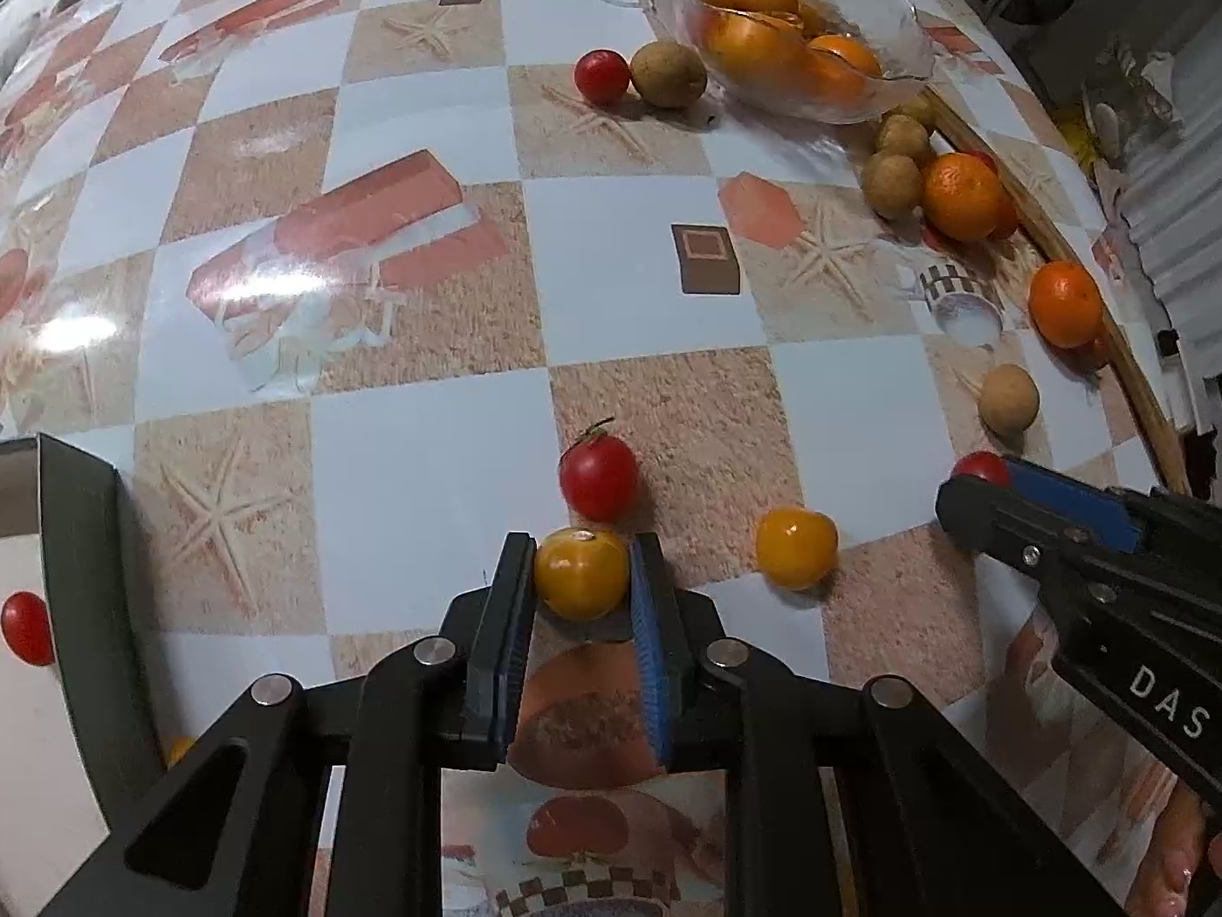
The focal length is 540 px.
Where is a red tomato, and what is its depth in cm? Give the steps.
Pixel: (600, 466)
Opposite edges: (577, 441), (623, 514)
Size in pixels = sqrt((623 - 577)^2 + (514 - 441)^2) = 86 px
True size ≈ 2.0 cm
Depth = focal length * true size / size in pixels = 540 * 2.0 / 86 = 12.6 cm
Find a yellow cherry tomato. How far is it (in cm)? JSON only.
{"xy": [580, 564], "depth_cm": 11.1}
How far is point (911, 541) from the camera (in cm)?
14.2
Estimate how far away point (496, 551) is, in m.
0.129
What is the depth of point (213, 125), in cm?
15.6
